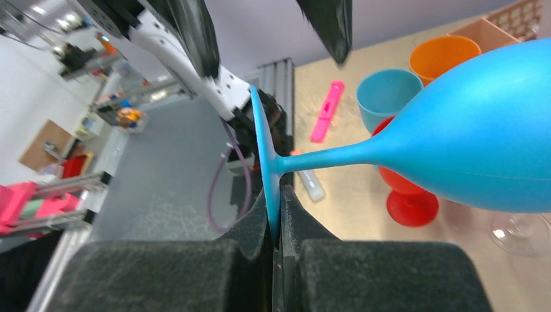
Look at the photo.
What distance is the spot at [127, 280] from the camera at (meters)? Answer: 0.03 meters
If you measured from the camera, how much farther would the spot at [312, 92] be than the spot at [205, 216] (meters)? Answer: 0.10 meters
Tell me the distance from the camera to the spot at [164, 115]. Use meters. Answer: 0.82 meters
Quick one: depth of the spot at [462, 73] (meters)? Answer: 0.12 meters
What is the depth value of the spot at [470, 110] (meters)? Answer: 0.11 meters
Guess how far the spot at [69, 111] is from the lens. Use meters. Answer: 2.56 meters
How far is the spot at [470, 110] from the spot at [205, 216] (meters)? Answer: 0.52 meters
